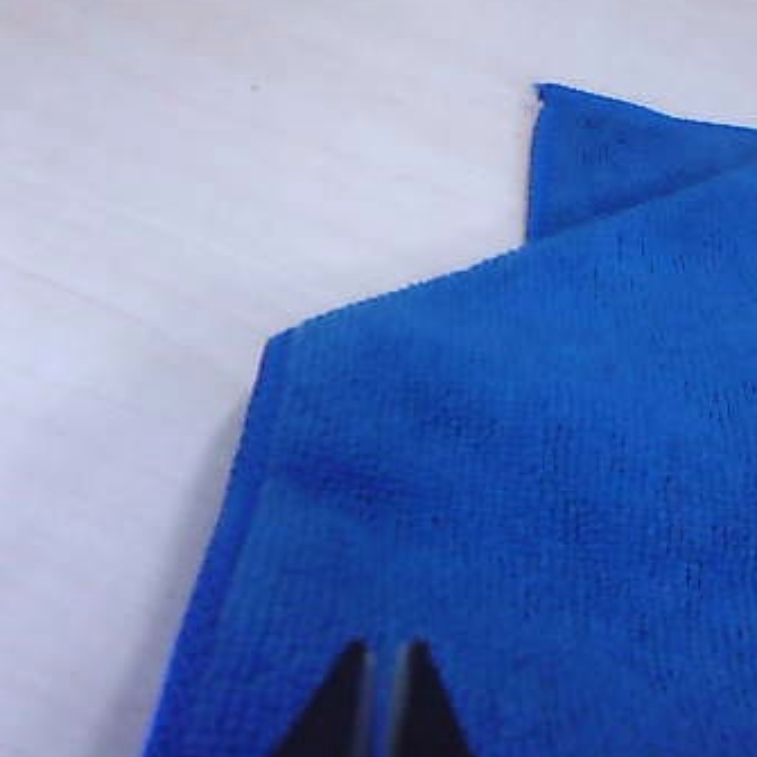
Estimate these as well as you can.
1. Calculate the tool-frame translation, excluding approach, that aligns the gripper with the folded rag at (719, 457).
You'd move 5 cm right and 5 cm down.
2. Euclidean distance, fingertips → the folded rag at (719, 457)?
11 cm from the fingertips.
